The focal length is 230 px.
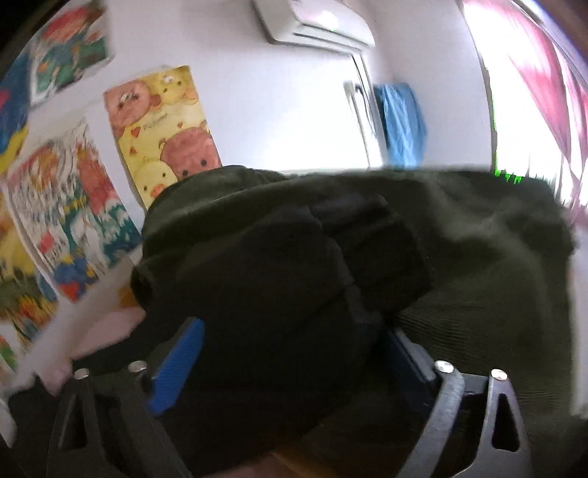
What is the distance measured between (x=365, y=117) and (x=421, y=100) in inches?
31.82

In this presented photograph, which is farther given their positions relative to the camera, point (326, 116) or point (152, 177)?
point (326, 116)

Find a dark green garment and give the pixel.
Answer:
[478, 257]

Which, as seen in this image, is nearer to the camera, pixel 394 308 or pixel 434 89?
pixel 394 308

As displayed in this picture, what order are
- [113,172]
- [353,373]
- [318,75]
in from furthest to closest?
1. [318,75]
2. [113,172]
3. [353,373]

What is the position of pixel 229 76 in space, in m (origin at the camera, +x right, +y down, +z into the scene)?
(-0.193, -0.548, 0.517)

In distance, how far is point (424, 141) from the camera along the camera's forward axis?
149.7 cm

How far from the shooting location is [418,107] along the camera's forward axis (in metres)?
1.35

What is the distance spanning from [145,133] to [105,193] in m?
0.18

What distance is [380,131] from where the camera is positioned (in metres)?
1.23

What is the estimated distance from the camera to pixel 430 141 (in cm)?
145.3

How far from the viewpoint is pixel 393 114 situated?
1.20 meters

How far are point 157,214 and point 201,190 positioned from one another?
7.7 centimetres

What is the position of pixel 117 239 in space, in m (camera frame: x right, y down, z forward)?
(-0.421, -0.035, 0.427)

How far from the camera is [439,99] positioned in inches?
46.28

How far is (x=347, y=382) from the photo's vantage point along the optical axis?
0.09 m

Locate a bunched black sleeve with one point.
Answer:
(264, 271)

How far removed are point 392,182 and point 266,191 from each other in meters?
0.13

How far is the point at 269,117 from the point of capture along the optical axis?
66.7cm
